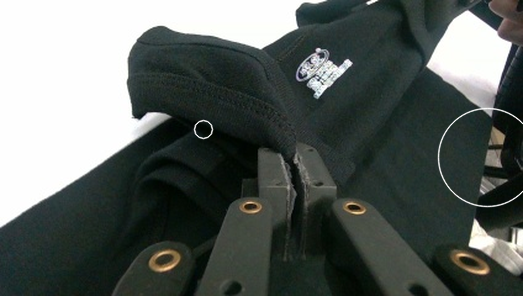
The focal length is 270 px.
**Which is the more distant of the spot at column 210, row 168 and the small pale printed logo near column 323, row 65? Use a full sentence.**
When the spot at column 210, row 168 and the small pale printed logo near column 323, row 65 are compared by camera distance, the farther is the small pale printed logo near column 323, row 65.

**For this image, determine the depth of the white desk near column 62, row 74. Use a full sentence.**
Measured from the camera, the white desk near column 62, row 74 is 16.1 cm away.

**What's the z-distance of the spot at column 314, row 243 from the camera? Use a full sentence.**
The spot at column 314, row 243 is at a depth of 8.2 cm.

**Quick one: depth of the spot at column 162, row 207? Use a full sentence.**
The distance between the lens and the spot at column 162, row 207 is 13.4 cm.

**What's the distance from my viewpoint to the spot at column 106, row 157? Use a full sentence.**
The z-distance from the camera to the spot at column 106, row 157 is 14.7 cm.

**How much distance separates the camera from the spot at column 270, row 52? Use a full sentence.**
Seen from the camera, the spot at column 270, row 52 lies at a depth of 16.5 cm.

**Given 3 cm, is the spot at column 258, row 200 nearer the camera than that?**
No.

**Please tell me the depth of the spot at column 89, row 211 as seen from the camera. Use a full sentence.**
The spot at column 89, row 211 appears at a camera distance of 13.0 cm.

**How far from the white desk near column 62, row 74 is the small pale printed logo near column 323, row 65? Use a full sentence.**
As the crow flies, the small pale printed logo near column 323, row 65 to the white desk near column 62, row 74 is 15.9 cm.

